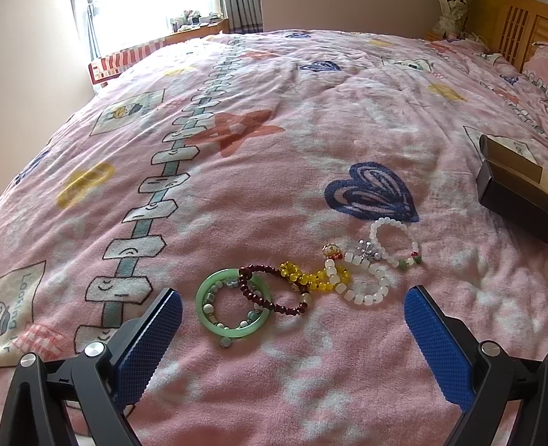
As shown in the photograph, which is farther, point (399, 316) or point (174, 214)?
point (174, 214)

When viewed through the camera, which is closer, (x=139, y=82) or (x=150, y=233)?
(x=150, y=233)

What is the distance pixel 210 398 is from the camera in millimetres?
196

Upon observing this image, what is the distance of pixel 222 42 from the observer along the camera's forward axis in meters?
1.059

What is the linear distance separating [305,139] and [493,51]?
5.544 ft

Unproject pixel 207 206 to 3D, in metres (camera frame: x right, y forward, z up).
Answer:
(-0.084, 0.343, 0.021)

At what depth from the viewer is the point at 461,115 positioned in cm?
50.4

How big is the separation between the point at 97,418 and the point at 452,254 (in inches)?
13.50

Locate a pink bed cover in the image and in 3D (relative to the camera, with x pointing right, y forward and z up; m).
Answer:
(249,187), at (-0.033, 0.357, 0.046)

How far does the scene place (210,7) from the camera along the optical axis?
188.3 centimetres

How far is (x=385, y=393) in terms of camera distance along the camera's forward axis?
185mm

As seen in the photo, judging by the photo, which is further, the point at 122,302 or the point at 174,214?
the point at 174,214

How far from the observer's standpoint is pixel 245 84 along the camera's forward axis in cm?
62.4

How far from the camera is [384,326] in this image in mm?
229

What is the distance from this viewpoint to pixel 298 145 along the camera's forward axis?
0.415 m

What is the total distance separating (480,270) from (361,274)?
0.499 ft

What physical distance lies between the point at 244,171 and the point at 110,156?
274 mm

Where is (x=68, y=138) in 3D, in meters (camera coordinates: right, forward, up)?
(-0.518, 0.528, 0.206)
